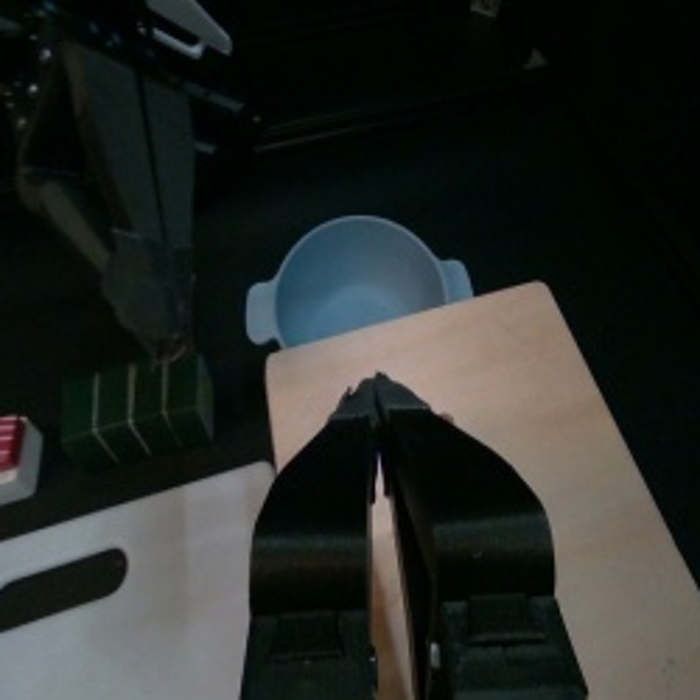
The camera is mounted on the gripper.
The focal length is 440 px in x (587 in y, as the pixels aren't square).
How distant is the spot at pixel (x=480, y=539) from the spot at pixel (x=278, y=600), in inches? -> About 1.3 inches
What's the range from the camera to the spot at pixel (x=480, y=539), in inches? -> About 2.8 inches
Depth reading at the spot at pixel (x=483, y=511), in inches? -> About 2.9 inches
